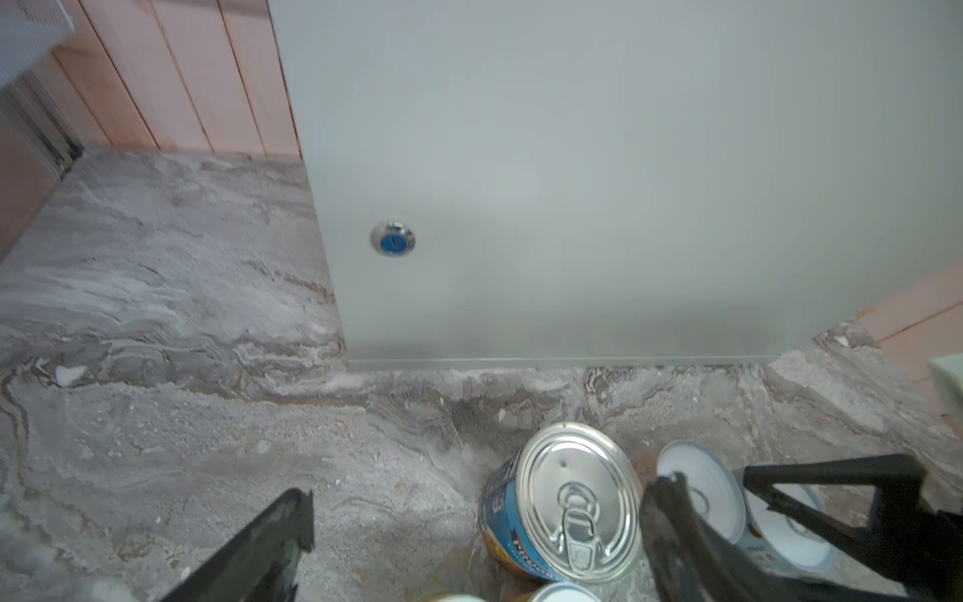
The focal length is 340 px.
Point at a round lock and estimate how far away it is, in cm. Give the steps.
Location: (392, 239)
Opposite edges: (371, 239), (414, 239)
Size in pixels = 414 - 371 = 43 px
Actual size ≈ 2.6 cm
Distance = focal length × actual size / size in pixels = 340 × 2.6 / 43 = 20.6 cm
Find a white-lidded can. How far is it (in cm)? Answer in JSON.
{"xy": [717, 498], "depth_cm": 27.6}
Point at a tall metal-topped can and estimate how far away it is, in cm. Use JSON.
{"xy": [563, 496], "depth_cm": 21.2}
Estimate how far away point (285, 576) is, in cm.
8.2
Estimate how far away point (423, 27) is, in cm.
12.9
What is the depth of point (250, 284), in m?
0.371
